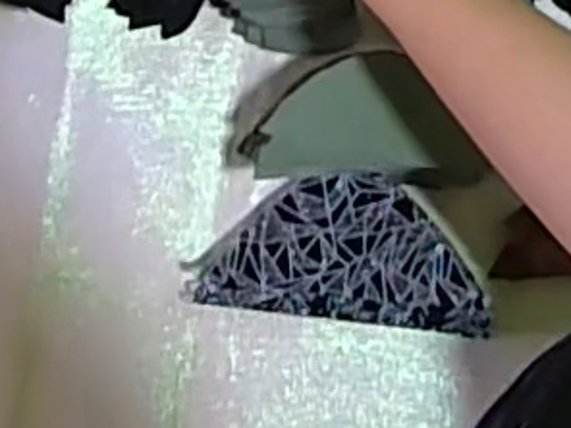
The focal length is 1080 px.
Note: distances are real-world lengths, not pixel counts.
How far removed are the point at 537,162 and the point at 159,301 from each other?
0.251 m

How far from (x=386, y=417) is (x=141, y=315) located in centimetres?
14.4

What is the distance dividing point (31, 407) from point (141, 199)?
0.125 meters

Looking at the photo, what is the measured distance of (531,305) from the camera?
23.19 inches

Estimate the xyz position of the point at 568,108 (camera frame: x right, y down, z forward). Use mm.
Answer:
(108, -40, 409)

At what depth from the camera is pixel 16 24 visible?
22.90 inches

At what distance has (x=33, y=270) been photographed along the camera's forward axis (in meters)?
0.586

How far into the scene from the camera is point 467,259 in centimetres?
58.5

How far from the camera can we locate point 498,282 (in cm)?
59.3

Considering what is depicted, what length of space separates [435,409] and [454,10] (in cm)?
24.6

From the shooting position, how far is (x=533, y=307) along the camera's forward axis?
0.588 m

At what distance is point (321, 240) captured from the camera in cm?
56.9

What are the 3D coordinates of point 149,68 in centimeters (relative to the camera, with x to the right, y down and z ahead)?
(-7.5, -8.0, 59.4)

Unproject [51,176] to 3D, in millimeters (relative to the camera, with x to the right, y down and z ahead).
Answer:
(-126, -20, 588)

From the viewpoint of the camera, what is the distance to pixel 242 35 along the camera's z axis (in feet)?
1.954

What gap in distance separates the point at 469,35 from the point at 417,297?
0.592ft

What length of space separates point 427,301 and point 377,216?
0.052 m

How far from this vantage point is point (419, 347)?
0.588 m
